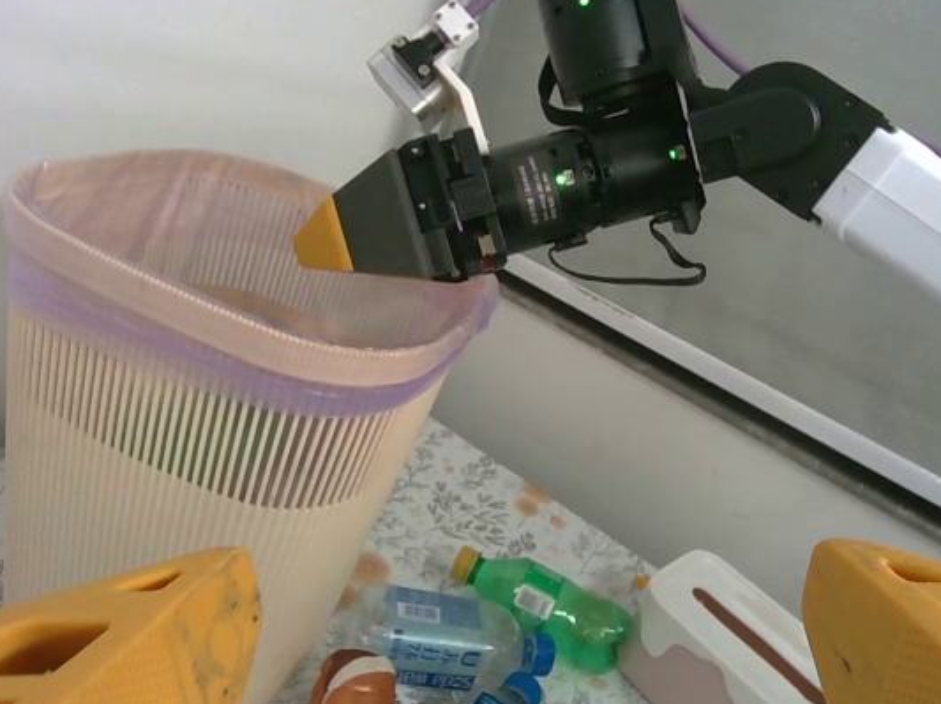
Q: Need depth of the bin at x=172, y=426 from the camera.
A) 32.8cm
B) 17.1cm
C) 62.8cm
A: A) 32.8cm
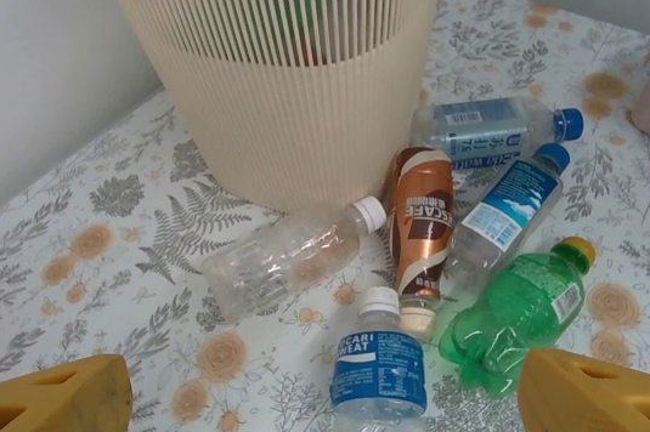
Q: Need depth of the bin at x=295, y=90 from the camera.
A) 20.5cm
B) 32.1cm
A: B) 32.1cm
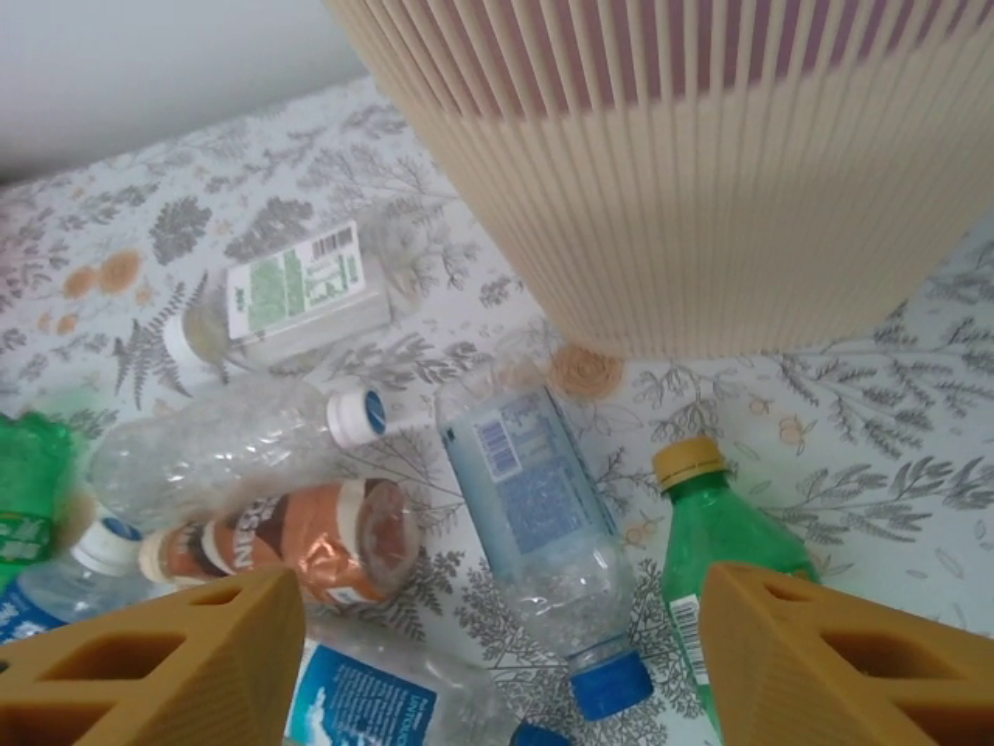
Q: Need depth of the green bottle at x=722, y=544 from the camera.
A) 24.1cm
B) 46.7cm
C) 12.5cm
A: A) 24.1cm
